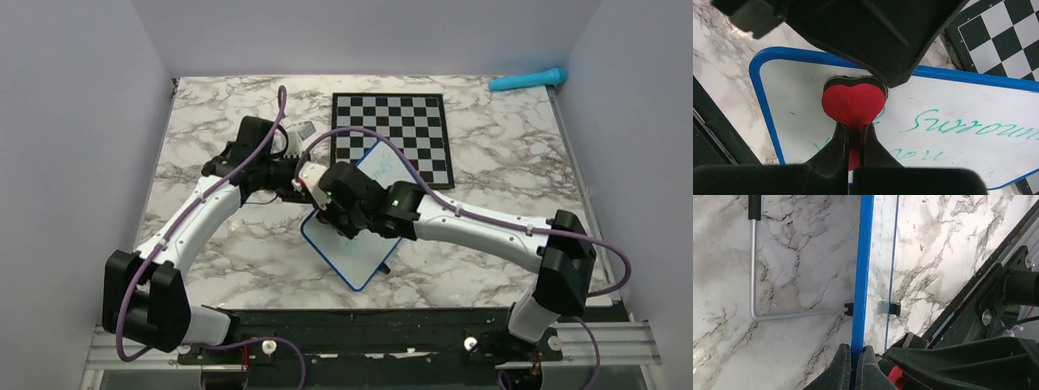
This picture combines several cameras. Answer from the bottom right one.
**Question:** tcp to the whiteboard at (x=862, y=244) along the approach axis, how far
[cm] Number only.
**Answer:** 2.8

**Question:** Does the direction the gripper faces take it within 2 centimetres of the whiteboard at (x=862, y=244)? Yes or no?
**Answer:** No.

